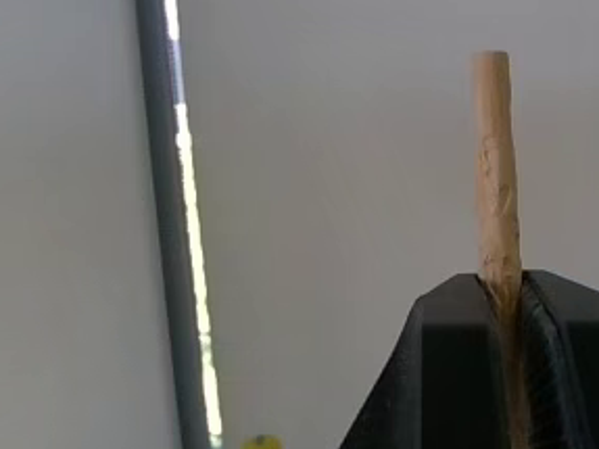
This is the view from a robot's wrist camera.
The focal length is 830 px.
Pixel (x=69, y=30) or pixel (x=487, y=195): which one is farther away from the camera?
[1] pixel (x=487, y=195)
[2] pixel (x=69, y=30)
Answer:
2
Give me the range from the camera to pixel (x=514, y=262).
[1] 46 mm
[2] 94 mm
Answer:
2
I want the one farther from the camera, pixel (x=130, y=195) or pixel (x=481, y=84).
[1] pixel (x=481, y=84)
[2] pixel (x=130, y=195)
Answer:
2
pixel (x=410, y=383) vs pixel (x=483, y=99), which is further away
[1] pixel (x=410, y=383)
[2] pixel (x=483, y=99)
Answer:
2
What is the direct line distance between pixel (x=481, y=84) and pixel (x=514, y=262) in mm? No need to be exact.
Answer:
23 mm
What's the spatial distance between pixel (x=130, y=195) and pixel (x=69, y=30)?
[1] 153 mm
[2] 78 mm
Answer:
1
